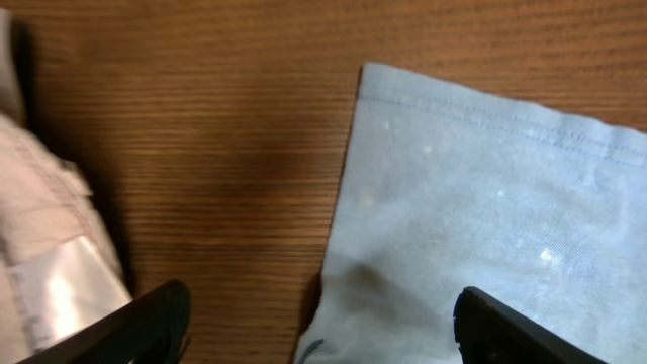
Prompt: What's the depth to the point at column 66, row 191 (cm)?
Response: From where the picture was taken, the point at column 66, row 191 is about 12.2 centimetres away.

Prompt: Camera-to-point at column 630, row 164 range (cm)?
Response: The point at column 630, row 164 is at a depth of 15.2 centimetres.

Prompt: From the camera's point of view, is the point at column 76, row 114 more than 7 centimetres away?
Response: yes

